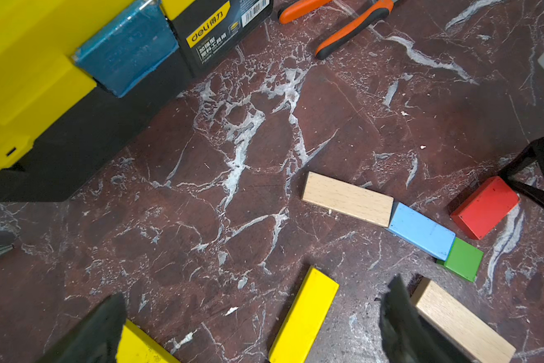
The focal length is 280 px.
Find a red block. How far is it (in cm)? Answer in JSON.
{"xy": [492, 201], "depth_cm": 28.4}
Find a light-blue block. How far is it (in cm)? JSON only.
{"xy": [412, 226], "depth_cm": 28.2}
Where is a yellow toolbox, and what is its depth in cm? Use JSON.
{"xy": [42, 16], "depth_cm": 15.5}
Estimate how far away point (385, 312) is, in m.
0.091
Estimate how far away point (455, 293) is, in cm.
28.2
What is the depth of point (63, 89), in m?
0.182
